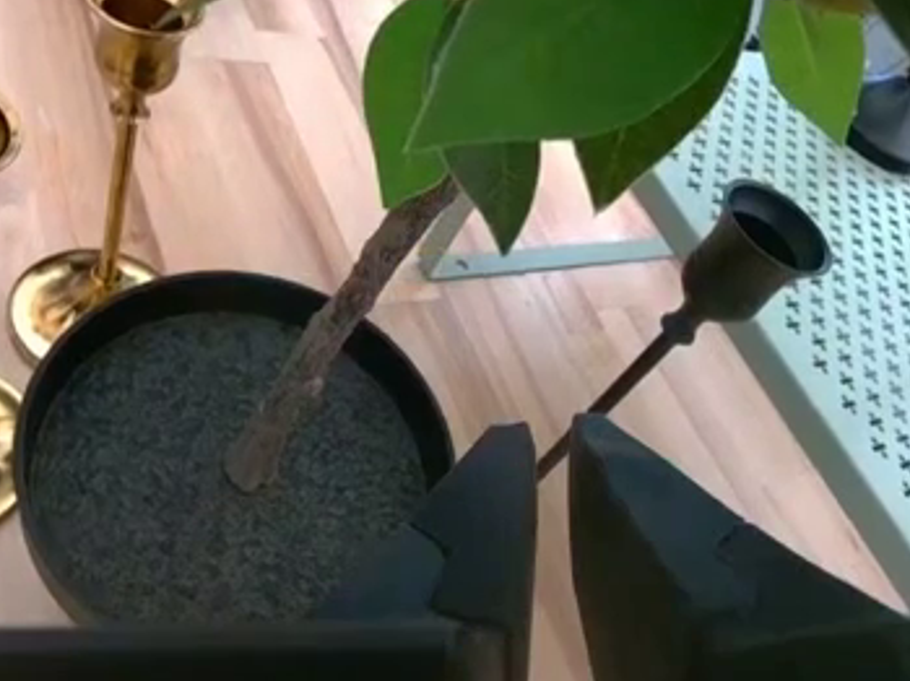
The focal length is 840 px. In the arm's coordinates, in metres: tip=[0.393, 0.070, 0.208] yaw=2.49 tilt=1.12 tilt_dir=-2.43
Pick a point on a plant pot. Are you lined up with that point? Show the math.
Plant pot: pixel (214, 471)
Spot straight below the gripper: (557, 448)
Gap right in the picture: about -0.031 m
Gap up in the picture: about 0.063 m, ignoring height (the point only appears below the landing spot because of the viewpoint)
Picture right, in the arm's axes = (cos(yaw), sin(yaw)) = (cos(2.49), sin(2.49)) = (-0.795, 0.606)
Picture up, in the arm's axes = (-sin(yaw), cos(yaw)) = (-0.606, -0.795)
Move = gap right * picture right + gap up * picture up = -0.031 * (-0.795, 0.606) + 0.063 * (-0.606, -0.795) = (-0.014, -0.069) m
Target = tip + move = (0.393, 0.070) + (-0.014, -0.069) = (0.379, 0.001) m
Length of the move = sqrt((-0.014)^2 + (-0.069)^2) = 0.070 m
Lined up (within 0.02 m)? 0.070 >= 0.02, so no
